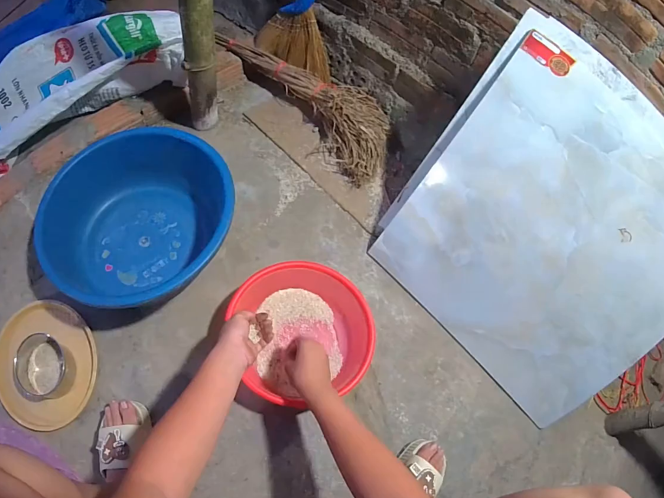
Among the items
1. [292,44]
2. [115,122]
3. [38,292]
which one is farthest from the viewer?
[292,44]

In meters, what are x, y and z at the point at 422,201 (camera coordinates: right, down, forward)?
(0.182, -0.096, 0.713)

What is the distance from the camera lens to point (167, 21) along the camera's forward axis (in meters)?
0.814

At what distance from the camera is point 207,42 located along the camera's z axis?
0.629 meters

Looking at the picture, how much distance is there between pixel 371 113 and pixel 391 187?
199mm

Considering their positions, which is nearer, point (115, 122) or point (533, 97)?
point (533, 97)

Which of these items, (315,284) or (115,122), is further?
(115,122)

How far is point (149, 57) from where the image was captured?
0.778m

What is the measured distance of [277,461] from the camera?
22.44 inches

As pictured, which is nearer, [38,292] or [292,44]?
[38,292]

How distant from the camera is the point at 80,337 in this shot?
0.579 m

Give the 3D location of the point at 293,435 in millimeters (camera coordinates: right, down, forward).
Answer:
(-67, 338, 599)

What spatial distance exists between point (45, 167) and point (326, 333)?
781 millimetres

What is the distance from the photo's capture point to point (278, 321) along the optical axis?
27.07 inches

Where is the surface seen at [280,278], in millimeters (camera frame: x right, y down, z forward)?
(-93, 53, 660)

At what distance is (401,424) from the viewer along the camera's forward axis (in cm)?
64.2

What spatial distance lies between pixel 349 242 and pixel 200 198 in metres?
0.348

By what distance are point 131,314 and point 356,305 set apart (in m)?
0.443

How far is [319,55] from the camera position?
93.7 centimetres

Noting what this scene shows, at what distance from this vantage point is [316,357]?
0.537 m

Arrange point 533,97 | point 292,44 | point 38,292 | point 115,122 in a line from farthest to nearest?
point 292,44 > point 115,122 > point 38,292 > point 533,97

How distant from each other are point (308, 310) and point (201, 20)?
0.618 meters

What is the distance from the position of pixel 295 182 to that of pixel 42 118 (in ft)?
2.236
